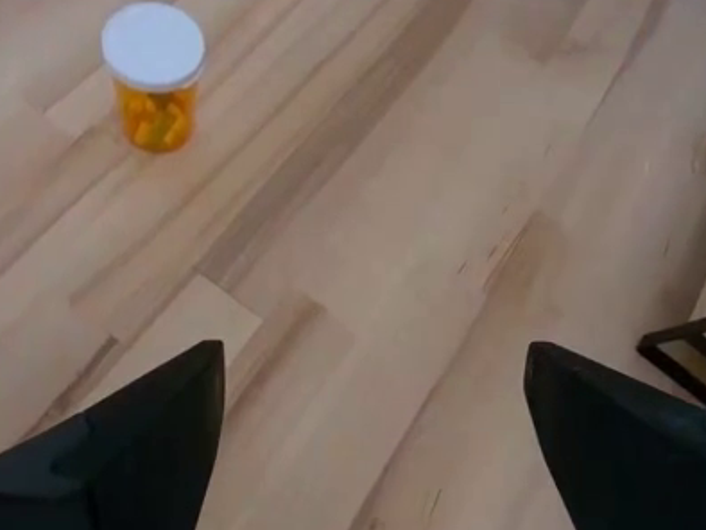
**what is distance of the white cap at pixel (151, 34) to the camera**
10.4 in

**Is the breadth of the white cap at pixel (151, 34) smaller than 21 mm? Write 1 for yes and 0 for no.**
0

